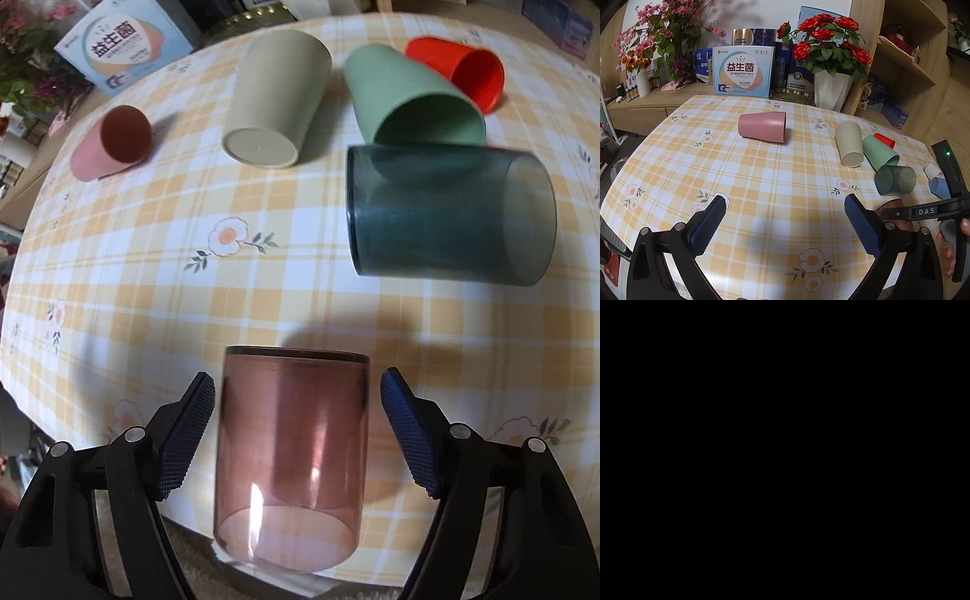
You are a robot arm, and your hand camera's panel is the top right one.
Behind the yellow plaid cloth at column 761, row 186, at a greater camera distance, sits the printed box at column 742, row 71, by 11.7 inches.
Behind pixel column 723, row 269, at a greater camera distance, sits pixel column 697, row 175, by 4.3 inches.
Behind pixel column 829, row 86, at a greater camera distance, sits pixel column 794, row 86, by 10.0 inches.
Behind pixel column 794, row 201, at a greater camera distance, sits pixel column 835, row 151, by 4.8 inches.
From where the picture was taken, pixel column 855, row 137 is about 12.5 inches away.
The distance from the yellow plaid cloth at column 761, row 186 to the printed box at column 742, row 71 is 20.5 inches.
